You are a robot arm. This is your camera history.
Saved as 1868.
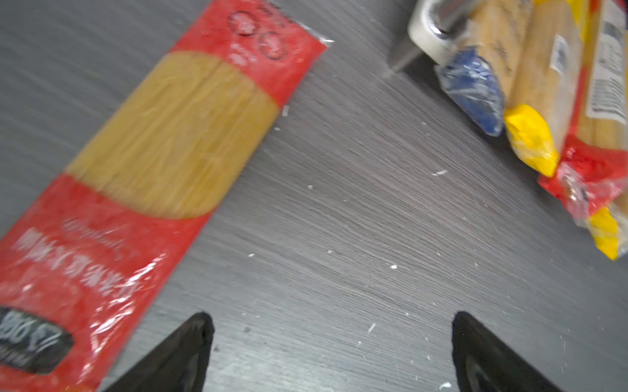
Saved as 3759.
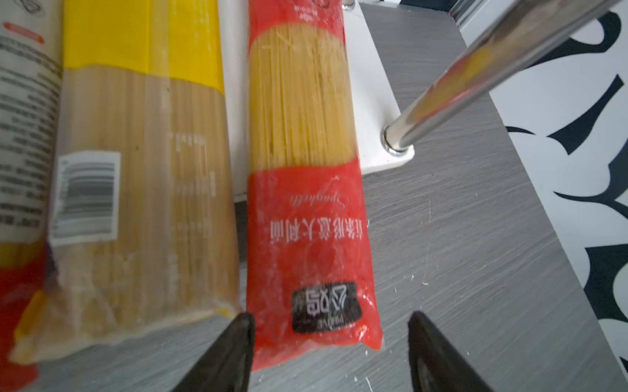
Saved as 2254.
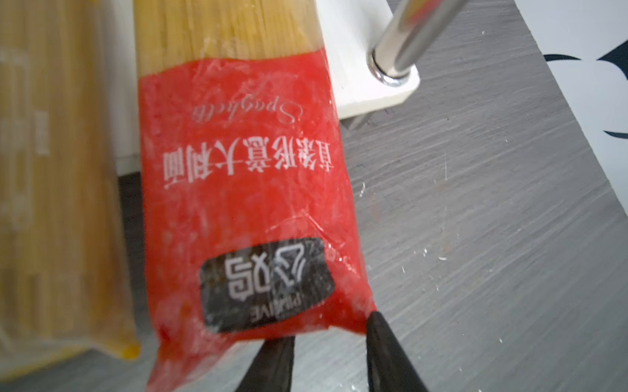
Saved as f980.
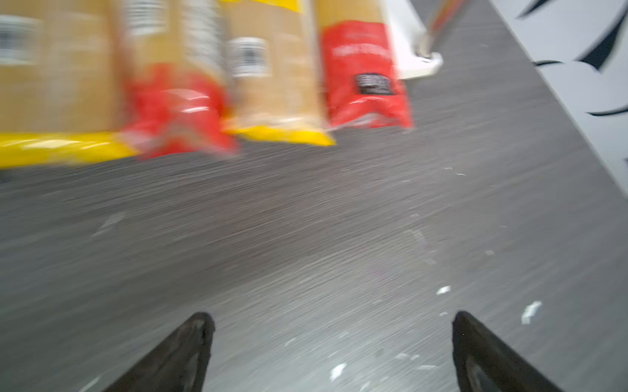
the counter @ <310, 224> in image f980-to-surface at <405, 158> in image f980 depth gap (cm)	5
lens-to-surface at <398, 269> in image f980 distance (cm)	27
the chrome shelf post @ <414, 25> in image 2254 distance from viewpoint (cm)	12
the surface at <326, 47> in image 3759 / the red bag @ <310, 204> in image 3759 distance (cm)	12
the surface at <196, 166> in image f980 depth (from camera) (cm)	27
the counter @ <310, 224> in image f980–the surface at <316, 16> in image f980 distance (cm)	21
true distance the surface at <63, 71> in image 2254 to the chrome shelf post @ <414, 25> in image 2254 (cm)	15
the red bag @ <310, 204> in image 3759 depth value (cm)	15
